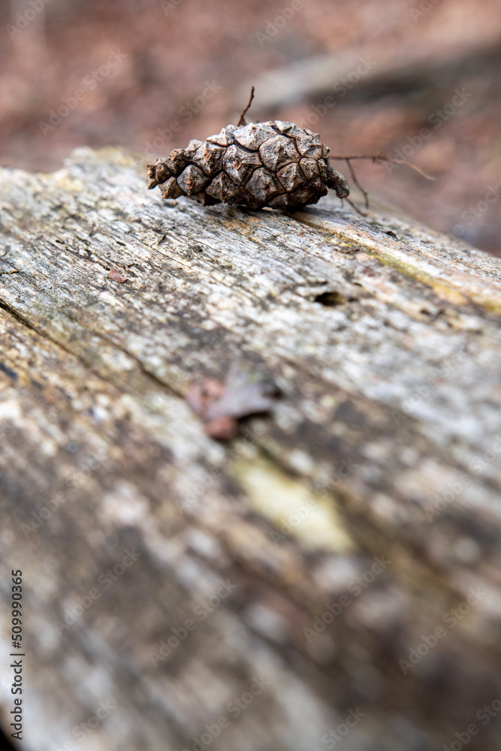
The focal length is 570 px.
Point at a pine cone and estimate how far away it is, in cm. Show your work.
Pixel: (251, 168)
Opposite edges: (149, 171), (335, 170)
Span in pixels = sqrt((335 - 149)**2 + (171 - 170)**2) = 186 px
Physical span ~ 4.8 cm
Depth = focal length * physical span / span in pixels = 570 * 4.8 / 186 = 14.7 cm
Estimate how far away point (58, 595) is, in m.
0.10
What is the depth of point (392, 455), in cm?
10.5
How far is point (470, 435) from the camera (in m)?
0.11
